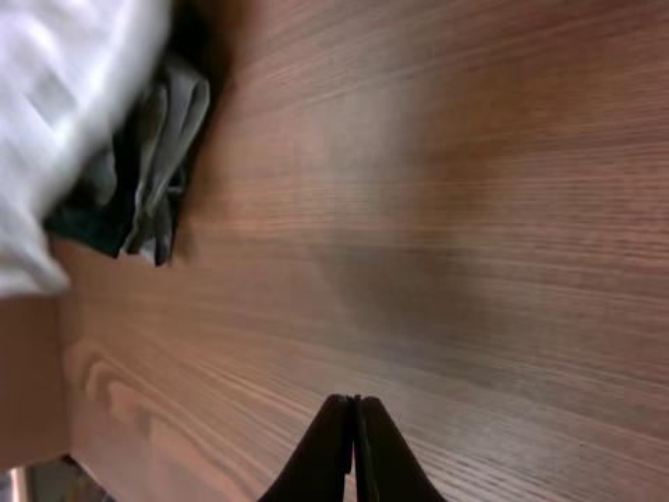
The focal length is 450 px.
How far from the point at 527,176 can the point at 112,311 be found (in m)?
0.571

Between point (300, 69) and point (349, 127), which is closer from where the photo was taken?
point (349, 127)

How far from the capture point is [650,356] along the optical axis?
198 millimetres

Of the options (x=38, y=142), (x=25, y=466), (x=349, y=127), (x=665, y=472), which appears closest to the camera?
(x=665, y=472)

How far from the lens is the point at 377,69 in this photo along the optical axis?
28.8 centimetres

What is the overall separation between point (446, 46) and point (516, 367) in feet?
0.602

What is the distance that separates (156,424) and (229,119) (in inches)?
15.01

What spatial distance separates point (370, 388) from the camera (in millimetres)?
315

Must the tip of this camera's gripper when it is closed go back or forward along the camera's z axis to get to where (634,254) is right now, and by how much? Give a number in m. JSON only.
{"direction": "forward", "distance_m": 0.104}

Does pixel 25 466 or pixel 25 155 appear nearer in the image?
pixel 25 155

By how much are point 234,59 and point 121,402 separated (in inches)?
19.05

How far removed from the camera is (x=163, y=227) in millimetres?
476

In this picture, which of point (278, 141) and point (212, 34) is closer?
point (278, 141)

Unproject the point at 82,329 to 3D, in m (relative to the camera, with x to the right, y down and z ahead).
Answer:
(-0.384, 0.121, 0.704)

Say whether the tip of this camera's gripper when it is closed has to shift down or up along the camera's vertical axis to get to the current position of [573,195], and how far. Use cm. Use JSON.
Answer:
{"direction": "up", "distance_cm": 6.1}

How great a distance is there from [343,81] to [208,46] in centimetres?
17.6

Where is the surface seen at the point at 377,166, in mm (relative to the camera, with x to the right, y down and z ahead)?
(28, -55, 294)

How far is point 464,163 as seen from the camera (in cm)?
25.2

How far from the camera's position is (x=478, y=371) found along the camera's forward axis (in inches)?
10.11

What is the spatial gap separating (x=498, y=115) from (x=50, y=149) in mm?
246

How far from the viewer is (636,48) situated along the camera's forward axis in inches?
7.55

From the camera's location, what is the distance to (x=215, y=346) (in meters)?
0.448

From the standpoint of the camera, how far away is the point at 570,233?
0.712ft

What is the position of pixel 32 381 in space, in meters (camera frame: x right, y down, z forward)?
(-0.502, 0.217, 0.768)

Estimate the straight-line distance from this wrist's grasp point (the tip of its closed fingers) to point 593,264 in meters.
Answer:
0.170

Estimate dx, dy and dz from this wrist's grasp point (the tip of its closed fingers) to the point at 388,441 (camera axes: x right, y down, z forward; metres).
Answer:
(0.005, -0.005, -0.025)

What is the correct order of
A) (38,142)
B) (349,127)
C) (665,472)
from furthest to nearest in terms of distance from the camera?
(349,127), (38,142), (665,472)
